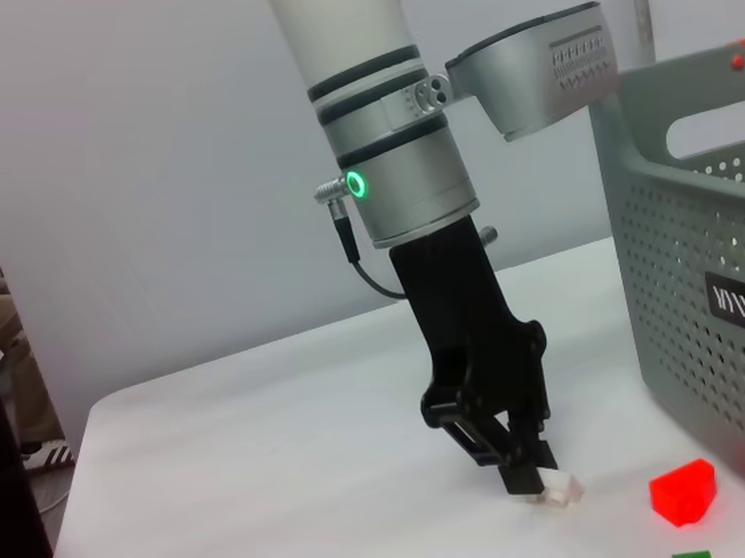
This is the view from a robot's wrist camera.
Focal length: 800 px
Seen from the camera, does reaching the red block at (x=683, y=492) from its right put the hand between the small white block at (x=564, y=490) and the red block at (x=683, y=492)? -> No.
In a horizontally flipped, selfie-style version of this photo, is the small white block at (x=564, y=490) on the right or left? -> Left.
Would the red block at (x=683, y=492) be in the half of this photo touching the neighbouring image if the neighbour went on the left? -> No.
